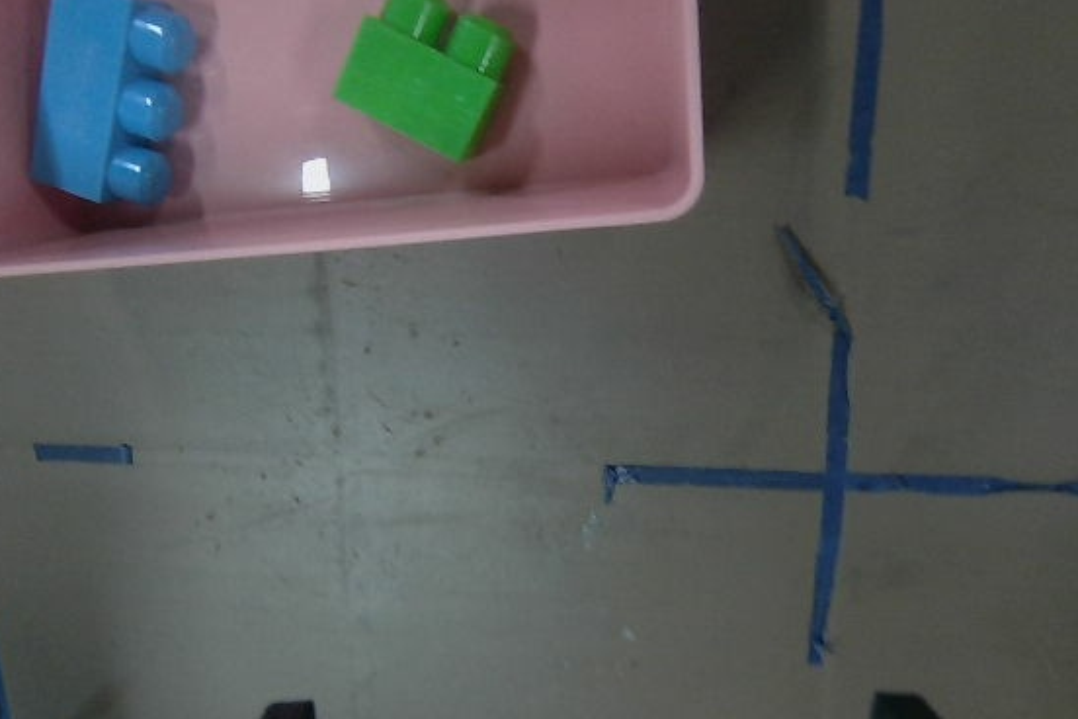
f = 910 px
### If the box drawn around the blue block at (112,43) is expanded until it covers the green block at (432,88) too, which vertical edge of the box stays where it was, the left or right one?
left

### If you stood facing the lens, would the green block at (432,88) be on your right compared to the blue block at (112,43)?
no

